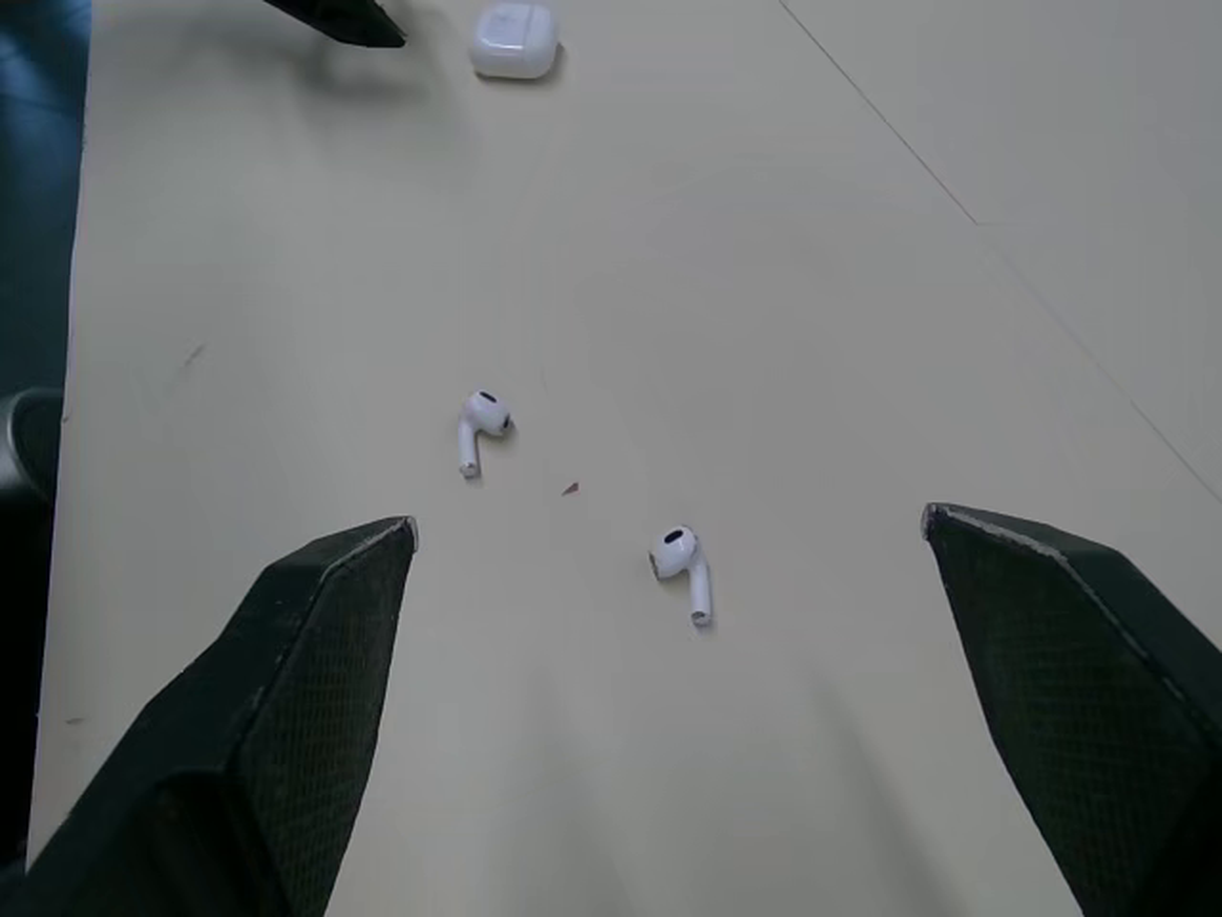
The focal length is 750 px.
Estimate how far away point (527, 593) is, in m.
0.225
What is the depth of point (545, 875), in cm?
18.2
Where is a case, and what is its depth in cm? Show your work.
Pixel: (516, 41)
Edge pixels: (473, 37), (559, 42)
Size in the image = √((559 − 473)² + (42 − 37)²) = 86 px
True size ≈ 4.0 cm
Distance from the camera = focal length × true size ÷ size in the image = 750 × 4.0 ÷ 86 = 34.9 cm
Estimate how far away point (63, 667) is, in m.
0.204
